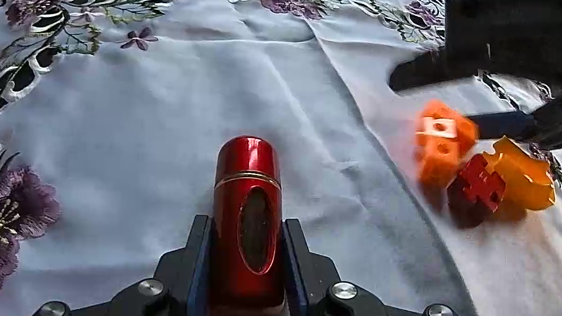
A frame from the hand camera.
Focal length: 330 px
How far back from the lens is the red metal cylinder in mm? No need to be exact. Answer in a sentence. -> Its depth is about 117 millimeters.
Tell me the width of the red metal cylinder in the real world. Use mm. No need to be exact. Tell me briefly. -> Around 23 millimeters, I'd say.
